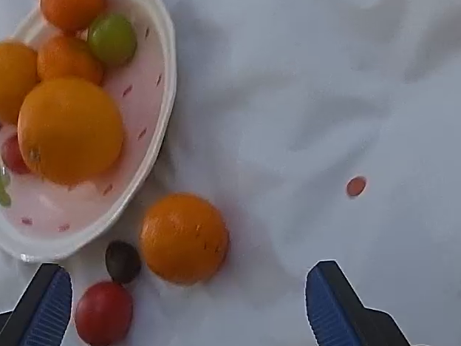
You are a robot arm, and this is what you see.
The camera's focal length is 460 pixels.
Question: Approaching the orange at pixel column 183, row 228 to sweep it apart from the green fruit at pixel column 109, row 38: come at it from the right or left, in camera terms?
Answer: Left.

Question: If I drag the orange at pixel column 183, row 228 straight away from the green fruit at pixel column 109, row 38, which way does it move in the image, right or left?
Answer: Right.

Question: Suppose the photo is turned upside down. Does the green fruit at pixel column 109, row 38 end up nearer the bottom than the orange at pixel column 183, row 228?
Answer: Yes.

